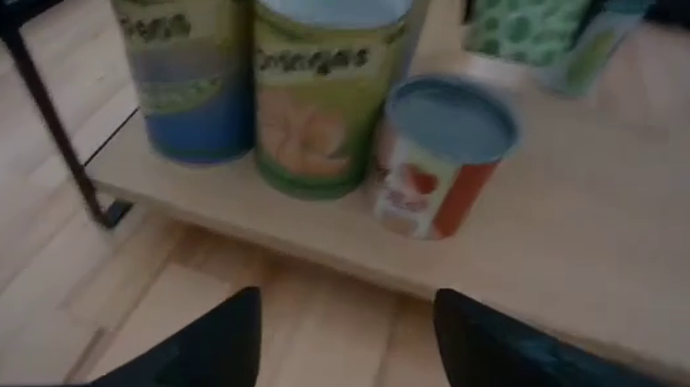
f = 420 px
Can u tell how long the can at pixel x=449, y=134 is about 8.8 cm
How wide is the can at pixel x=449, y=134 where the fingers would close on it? about 5.6 cm
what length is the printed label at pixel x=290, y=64 about 5.6 cm
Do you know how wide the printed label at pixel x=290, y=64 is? about 1.3 cm
